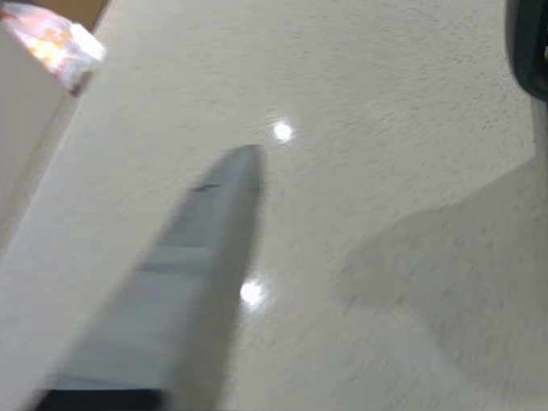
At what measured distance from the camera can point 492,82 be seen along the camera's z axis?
0.397 metres

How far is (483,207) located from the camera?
0.346 m

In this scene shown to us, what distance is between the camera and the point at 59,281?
0.437 meters

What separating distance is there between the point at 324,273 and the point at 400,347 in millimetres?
74

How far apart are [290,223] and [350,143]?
0.266ft

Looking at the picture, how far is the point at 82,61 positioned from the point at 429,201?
1.708 metres

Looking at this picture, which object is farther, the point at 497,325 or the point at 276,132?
the point at 276,132

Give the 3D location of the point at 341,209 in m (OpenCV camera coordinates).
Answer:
(0.051, 0.003, 0.385)

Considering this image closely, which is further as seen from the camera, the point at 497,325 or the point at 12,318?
the point at 12,318

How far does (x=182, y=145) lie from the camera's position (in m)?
0.469

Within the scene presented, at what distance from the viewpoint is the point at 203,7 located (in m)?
0.559

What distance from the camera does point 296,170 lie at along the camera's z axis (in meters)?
0.415

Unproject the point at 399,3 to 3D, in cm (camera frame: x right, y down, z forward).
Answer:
(11.8, -19.0, 47.4)

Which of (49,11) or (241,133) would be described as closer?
(241,133)

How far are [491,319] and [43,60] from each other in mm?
1844

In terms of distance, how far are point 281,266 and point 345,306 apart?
5.7cm

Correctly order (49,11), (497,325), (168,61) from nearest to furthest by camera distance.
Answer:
1. (497,325)
2. (168,61)
3. (49,11)

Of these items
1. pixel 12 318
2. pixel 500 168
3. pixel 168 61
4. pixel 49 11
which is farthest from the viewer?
pixel 49 11

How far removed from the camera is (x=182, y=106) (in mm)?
494

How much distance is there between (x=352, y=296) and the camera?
0.348 metres

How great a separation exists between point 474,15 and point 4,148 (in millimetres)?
1521

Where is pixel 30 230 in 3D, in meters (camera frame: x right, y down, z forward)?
(-0.197, 0.021, 0.474)

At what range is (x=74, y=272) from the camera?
43.7 cm
